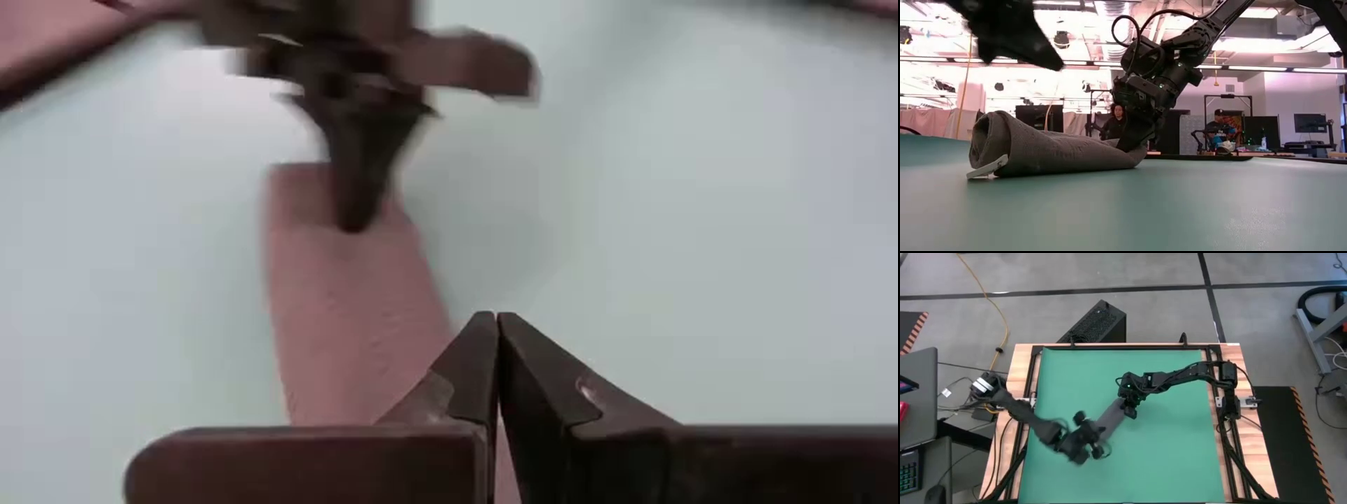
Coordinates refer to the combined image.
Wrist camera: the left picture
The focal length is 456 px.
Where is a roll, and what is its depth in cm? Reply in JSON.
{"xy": [344, 316], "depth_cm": 22.6}
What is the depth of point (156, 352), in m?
0.247
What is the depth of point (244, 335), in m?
0.251
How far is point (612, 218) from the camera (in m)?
0.292
